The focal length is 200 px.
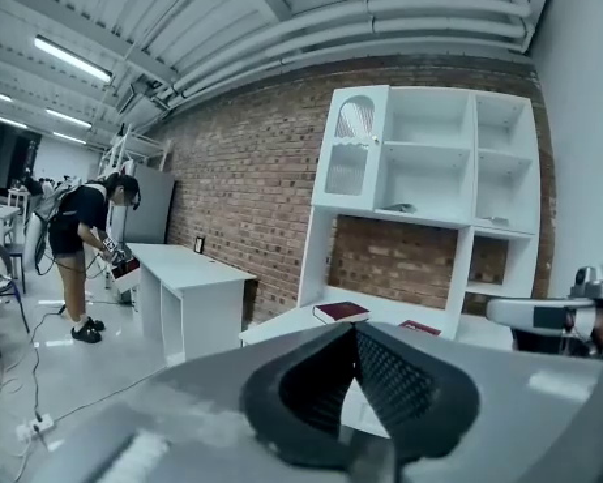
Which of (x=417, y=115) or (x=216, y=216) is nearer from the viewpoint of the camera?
(x=417, y=115)

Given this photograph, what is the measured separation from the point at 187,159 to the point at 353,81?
1.94m

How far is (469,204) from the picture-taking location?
1.828 feet

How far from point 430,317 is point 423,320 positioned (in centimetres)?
3.5

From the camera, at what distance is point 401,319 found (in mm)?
854

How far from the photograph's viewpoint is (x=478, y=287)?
593mm

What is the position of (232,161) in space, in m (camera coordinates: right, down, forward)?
(-0.618, -0.683, 1.647)

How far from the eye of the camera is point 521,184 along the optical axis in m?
0.49

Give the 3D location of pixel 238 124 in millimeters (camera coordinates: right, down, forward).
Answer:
(-629, -1060, 1663)

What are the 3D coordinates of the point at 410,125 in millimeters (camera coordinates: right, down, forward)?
(563, -623, 835)

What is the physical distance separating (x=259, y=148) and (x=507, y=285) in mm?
1831

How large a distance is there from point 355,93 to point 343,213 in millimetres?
619

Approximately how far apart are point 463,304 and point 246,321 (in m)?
1.46

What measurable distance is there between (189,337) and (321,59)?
2.14 m

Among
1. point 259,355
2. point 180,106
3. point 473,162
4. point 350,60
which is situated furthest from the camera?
point 180,106

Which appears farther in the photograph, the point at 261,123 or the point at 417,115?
the point at 261,123

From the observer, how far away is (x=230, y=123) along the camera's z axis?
5.664 ft

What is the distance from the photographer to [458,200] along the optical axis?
2.390ft

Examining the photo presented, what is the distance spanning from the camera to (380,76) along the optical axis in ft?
3.25

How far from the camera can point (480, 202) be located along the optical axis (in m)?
0.67

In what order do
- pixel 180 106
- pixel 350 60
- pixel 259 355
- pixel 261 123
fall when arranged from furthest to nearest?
pixel 180 106 → pixel 261 123 → pixel 350 60 → pixel 259 355

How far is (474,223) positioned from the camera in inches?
21.20

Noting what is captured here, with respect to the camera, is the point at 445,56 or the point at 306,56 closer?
the point at 445,56
